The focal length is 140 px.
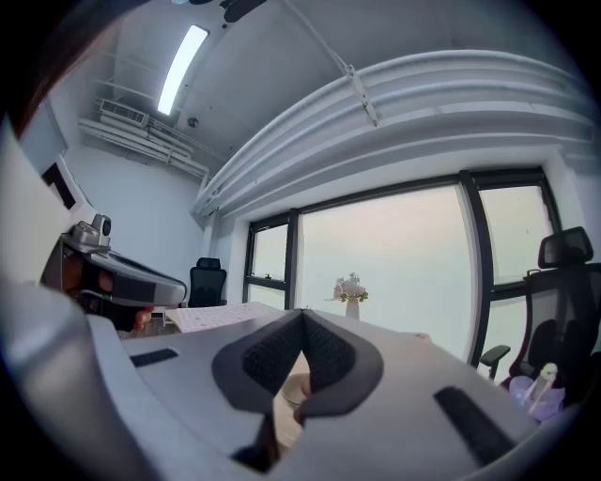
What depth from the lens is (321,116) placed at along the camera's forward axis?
77.4 cm

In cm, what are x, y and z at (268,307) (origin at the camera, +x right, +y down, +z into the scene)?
(-31.9, 59.3, 114.8)

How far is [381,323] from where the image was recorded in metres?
0.95

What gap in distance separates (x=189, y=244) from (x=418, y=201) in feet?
10.96

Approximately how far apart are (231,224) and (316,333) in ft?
7.70

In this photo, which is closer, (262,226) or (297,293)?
(297,293)

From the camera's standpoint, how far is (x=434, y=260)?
82.0cm

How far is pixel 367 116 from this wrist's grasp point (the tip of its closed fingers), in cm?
108.4

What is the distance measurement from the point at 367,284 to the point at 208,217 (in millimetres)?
2846

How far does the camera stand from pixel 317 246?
147.6 centimetres

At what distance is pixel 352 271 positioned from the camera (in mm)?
1201

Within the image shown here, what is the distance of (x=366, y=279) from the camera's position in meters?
1.11

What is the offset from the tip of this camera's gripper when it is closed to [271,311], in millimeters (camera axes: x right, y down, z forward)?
(-257, 525, 949)

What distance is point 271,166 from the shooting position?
1.21m

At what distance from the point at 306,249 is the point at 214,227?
1.90 metres

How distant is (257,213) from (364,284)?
1.56 metres

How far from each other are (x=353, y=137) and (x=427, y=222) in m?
0.86

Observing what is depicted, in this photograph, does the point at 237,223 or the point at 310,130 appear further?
the point at 237,223

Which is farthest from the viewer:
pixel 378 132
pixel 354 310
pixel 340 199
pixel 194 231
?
pixel 194 231

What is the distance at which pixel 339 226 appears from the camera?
136.5 cm

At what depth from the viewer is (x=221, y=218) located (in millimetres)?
2454

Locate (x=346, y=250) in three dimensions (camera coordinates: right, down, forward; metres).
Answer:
(0.382, 0.098, 1.276)

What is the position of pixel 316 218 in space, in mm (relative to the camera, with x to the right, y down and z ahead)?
(136, -237, 1552)

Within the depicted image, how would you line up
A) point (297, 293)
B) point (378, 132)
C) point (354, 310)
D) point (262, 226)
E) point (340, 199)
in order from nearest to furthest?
point (354, 310), point (378, 132), point (340, 199), point (297, 293), point (262, 226)

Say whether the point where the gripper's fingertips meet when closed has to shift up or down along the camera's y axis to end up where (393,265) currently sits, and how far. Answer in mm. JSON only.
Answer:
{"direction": "down", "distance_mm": 149}

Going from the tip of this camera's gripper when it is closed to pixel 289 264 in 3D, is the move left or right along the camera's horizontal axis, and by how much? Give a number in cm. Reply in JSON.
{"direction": "left", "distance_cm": 15.9}

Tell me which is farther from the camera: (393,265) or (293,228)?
(293,228)
